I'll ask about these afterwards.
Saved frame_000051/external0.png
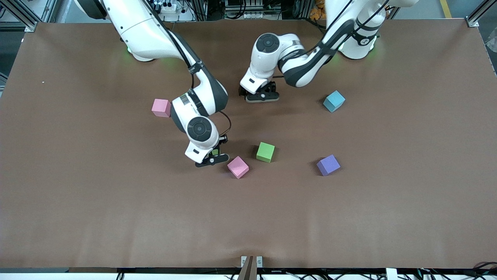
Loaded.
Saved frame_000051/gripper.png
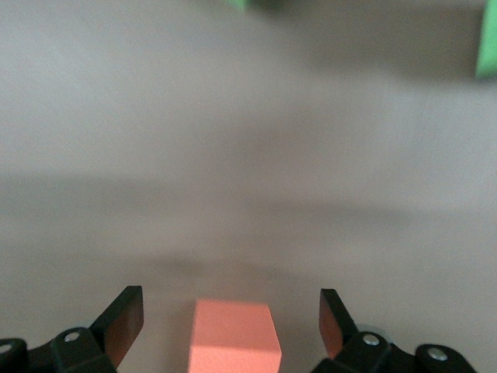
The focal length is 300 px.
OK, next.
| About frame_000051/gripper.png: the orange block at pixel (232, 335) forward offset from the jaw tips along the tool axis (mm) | 31 |
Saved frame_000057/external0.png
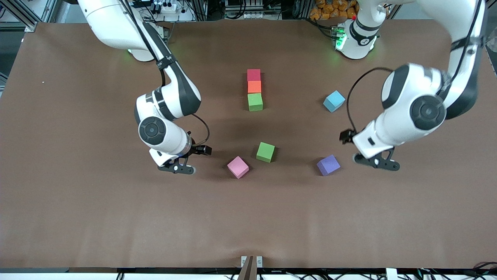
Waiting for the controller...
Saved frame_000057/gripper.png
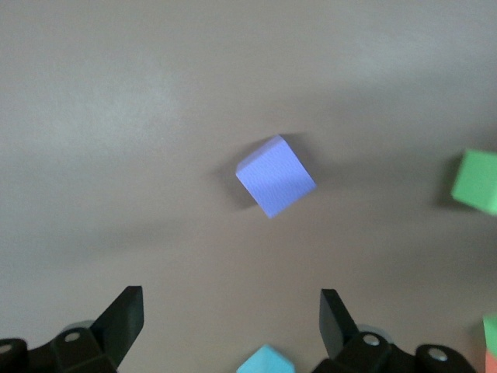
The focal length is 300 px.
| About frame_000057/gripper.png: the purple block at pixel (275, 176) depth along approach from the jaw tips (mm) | 147 |
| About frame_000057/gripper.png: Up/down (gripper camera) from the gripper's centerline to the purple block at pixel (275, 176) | up |
